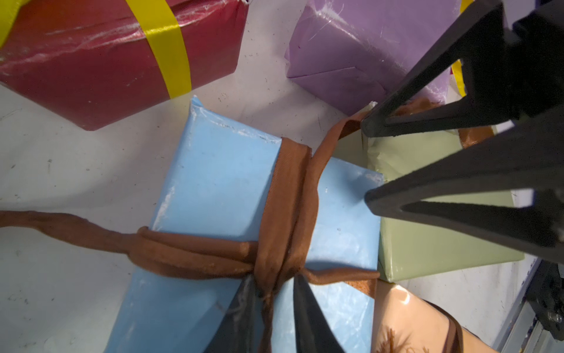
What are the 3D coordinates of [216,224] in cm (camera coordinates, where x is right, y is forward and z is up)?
(-3.0, 9.7, -2.3)

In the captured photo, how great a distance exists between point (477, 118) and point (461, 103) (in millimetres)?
13

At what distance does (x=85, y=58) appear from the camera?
101mm

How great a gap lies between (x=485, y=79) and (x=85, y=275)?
27.6 centimetres

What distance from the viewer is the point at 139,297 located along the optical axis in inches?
3.32

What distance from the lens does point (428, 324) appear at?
0.139 m

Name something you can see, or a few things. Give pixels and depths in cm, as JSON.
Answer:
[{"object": "olive green paper-wrapped box", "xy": [442, 244], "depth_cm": 15.7}, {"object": "white marble table", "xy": [61, 153], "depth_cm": 14.7}, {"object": "light blue paper-wrapped box", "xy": [219, 171], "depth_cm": 10.2}]

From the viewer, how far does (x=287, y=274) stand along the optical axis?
0.316ft

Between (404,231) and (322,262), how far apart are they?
8.0 cm

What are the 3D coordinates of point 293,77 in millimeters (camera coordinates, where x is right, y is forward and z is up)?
(17, 213, 97)

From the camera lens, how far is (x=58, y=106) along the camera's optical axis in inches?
4.47

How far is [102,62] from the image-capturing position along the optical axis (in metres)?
0.107

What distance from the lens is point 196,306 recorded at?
89 millimetres

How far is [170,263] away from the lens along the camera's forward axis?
3.39 inches

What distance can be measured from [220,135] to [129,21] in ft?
0.246

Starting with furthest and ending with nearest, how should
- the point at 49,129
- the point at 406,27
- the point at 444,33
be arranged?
the point at 406,27, the point at 49,129, the point at 444,33

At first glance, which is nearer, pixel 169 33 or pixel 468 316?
pixel 169 33

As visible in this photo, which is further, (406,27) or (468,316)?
(468,316)
